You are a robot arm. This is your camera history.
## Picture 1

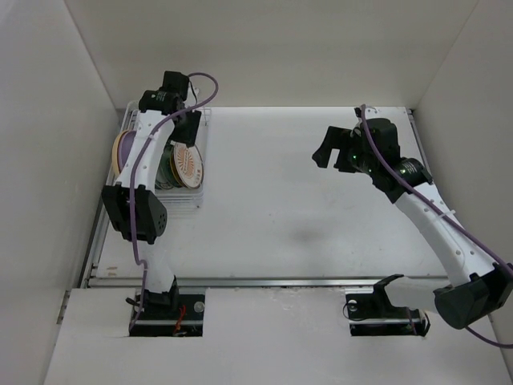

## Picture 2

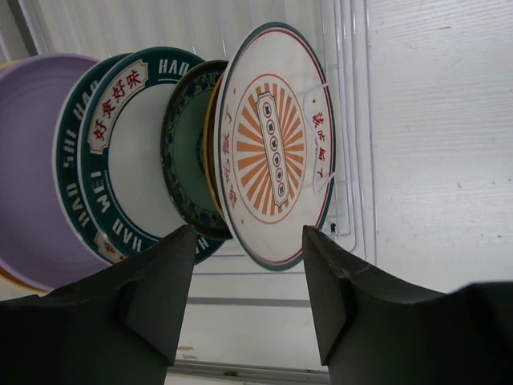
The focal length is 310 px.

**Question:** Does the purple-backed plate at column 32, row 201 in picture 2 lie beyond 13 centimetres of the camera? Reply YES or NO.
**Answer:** YES.

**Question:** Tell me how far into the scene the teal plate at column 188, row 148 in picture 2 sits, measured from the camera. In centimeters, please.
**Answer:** It's about 24.8 centimetres away.

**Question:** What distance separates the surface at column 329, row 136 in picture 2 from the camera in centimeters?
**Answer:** About 30.7 centimetres from the camera.

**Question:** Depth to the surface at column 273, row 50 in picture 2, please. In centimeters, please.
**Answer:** Close to 21.2 centimetres.

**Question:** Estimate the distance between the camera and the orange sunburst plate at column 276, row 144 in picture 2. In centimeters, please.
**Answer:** About 24.0 centimetres.

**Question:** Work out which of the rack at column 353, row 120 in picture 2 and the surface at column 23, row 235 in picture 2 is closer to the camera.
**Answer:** It's the surface at column 23, row 235 in picture 2.

